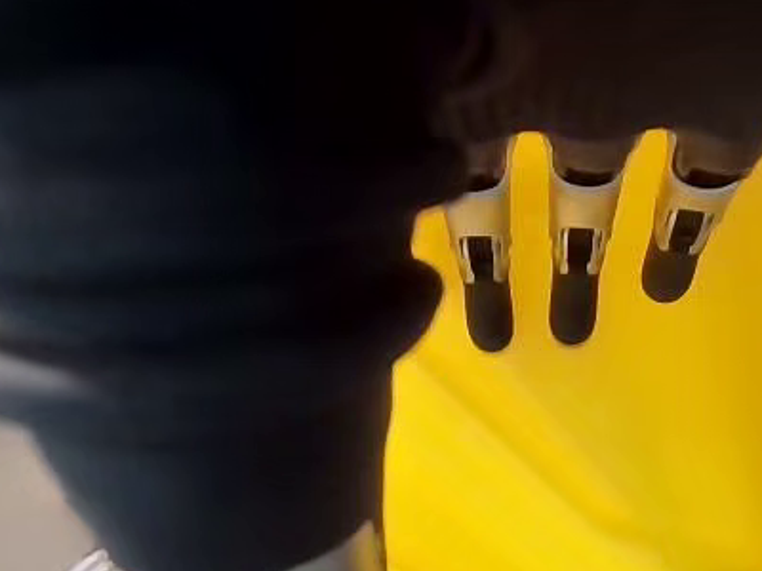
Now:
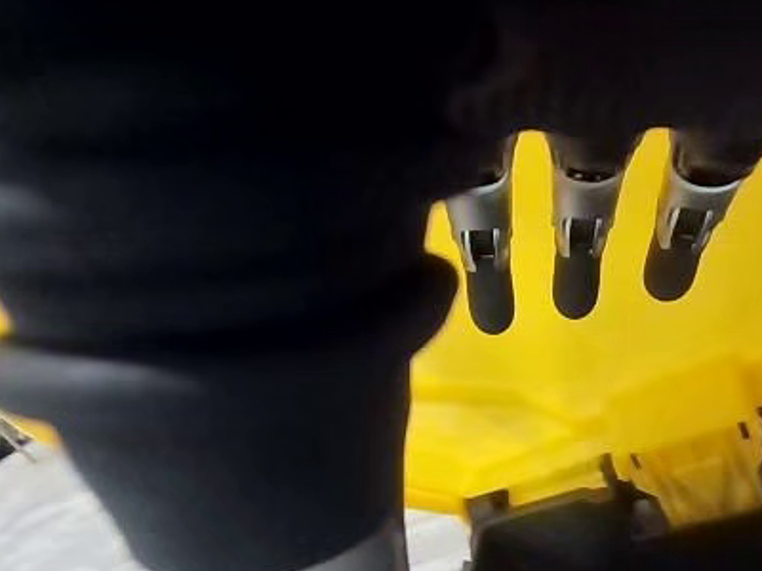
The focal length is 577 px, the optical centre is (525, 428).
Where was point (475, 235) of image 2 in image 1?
on the gripper
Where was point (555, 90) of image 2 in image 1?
on the gripper
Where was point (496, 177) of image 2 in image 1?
on the gripper
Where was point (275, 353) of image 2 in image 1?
on the gripper
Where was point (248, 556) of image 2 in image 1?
on the gripper
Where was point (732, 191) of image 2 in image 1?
on the gripper
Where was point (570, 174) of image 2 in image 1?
on the gripper
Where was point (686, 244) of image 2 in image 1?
on the gripper
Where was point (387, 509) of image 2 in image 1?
on the gripper
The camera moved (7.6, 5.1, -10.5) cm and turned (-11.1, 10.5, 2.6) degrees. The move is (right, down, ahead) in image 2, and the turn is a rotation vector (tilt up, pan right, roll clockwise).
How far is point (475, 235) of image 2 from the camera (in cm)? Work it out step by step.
Same point in image 1: it moves with the camera, so can't triangulate
Depth ≈ 13.2 cm
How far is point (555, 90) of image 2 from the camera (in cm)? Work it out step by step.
Same point in image 1: it moves with the camera, so can't triangulate
Depth ≈ 6.2 cm
